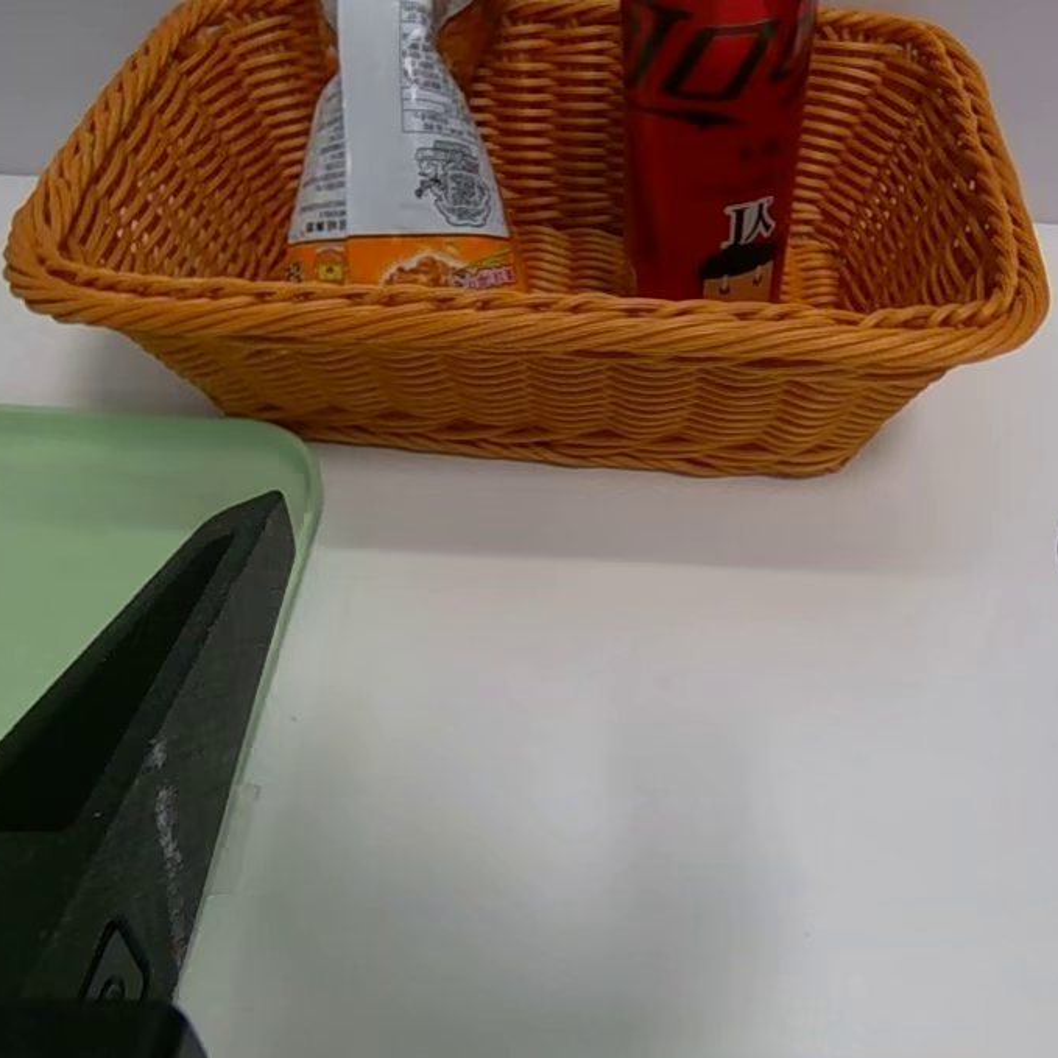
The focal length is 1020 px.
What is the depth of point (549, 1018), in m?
0.239
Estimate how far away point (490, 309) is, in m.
0.263
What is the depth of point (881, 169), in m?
0.380
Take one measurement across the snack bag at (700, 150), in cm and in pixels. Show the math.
Physical size ≈ 5.2 cm
Edge pixels: (627, 150), (797, 150)
Apparent size = 797 - 627 = 170 px
